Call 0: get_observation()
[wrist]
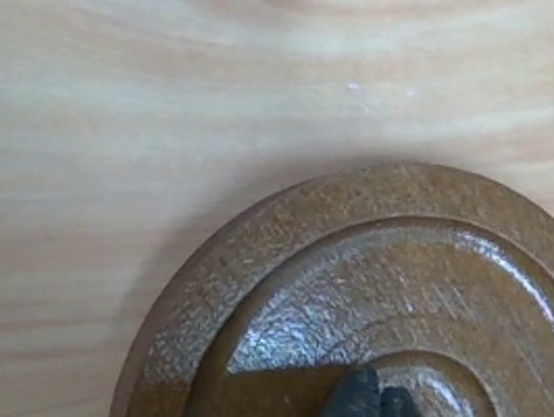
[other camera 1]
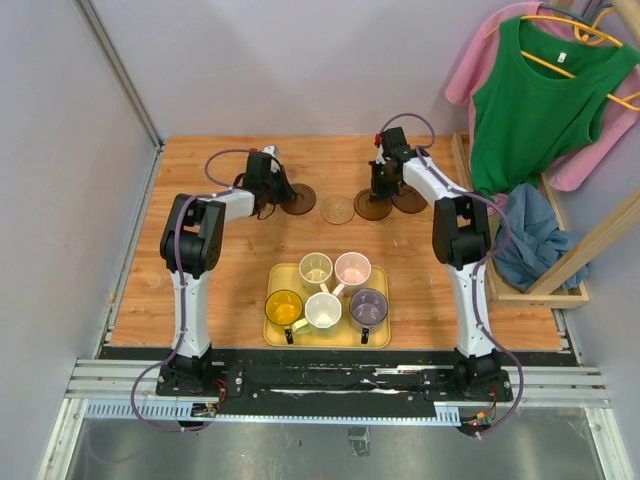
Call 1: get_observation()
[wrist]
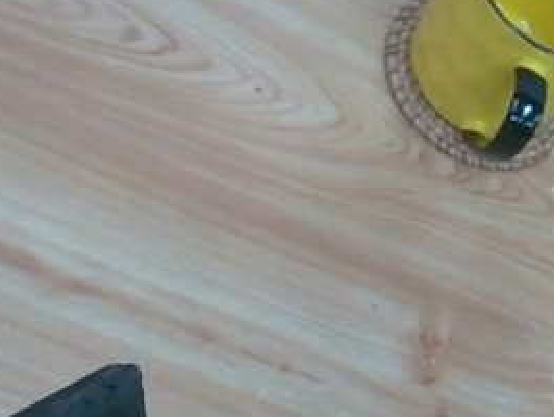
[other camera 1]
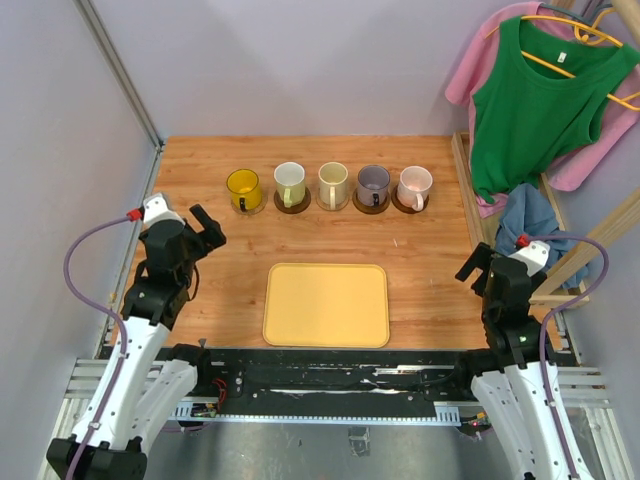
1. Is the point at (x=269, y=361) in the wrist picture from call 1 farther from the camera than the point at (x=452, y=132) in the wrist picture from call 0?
Yes
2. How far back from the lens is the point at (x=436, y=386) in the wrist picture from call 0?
150 mm
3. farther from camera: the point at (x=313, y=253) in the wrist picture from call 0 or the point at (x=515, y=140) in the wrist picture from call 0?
The point at (x=515, y=140) in the wrist picture from call 0
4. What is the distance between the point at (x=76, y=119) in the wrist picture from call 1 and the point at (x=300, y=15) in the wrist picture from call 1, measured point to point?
124 mm
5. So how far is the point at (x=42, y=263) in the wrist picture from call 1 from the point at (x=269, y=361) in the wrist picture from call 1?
103 mm
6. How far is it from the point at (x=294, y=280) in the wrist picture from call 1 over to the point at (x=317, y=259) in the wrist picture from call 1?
15 mm
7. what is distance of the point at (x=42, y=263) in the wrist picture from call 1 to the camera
351 mm
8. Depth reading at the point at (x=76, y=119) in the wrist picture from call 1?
377 mm
